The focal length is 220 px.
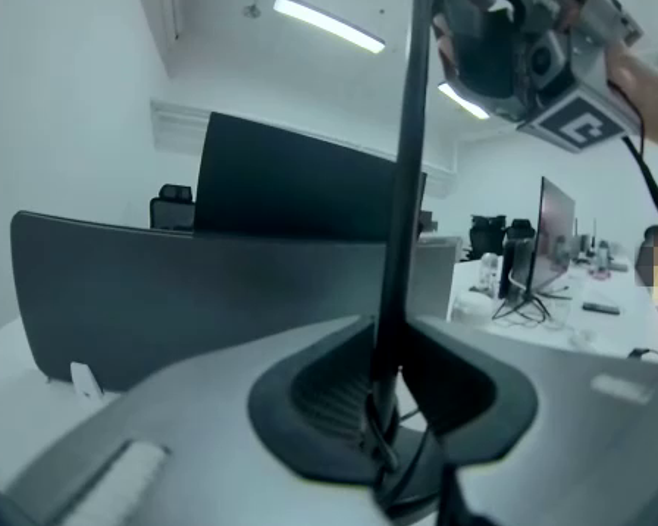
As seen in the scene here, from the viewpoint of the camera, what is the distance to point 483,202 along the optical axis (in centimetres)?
353.6

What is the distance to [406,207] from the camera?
93 millimetres

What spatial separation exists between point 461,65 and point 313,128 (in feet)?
11.275

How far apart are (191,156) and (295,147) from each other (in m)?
3.121

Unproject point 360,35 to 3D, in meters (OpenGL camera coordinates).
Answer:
(0.189, 2.224, -1.478)

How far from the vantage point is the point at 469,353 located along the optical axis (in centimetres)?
7.1

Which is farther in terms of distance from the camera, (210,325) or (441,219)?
(441,219)

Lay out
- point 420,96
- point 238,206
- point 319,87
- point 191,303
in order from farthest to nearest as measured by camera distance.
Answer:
point 319,87 > point 238,206 > point 191,303 > point 420,96

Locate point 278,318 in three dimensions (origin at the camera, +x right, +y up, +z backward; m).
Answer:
(-0.078, -0.085, -0.352)

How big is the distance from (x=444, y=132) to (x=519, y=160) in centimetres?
177.7

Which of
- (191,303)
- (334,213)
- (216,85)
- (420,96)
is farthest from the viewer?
(216,85)

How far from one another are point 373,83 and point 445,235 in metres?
3.515

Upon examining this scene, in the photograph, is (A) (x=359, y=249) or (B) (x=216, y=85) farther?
(B) (x=216, y=85)

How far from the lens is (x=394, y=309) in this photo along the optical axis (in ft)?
0.342

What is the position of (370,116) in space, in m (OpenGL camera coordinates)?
(0.635, 2.493, -3.210)

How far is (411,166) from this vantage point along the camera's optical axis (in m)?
0.088

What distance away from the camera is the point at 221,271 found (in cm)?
30.2

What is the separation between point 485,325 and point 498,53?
0.404m

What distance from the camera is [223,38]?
82.30 inches

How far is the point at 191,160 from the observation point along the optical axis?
2.705 m

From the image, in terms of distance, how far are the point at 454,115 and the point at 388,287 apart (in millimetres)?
4994

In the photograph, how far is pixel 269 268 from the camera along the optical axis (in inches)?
12.80

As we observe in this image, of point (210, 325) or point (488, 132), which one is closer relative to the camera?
point (210, 325)
